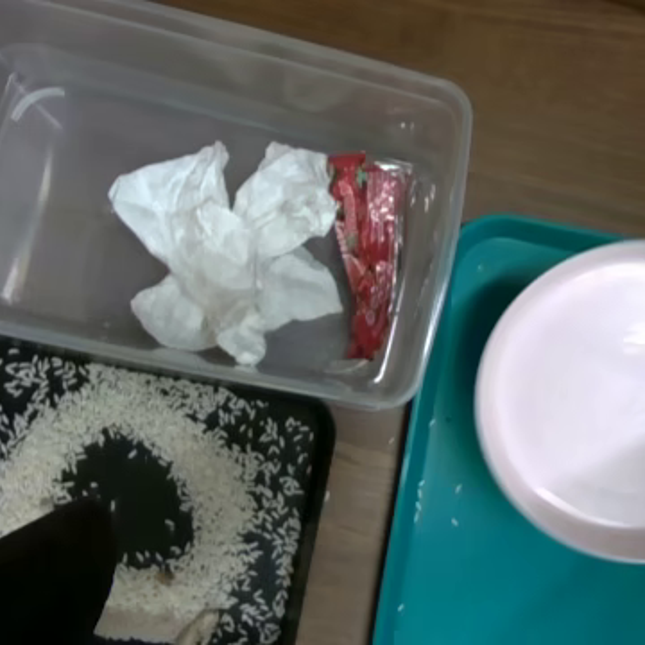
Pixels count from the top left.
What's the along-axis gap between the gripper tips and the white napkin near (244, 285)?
10.4 inches.
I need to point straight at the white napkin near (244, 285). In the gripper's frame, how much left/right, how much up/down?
3.7 inches left, then 2.6 inches down.
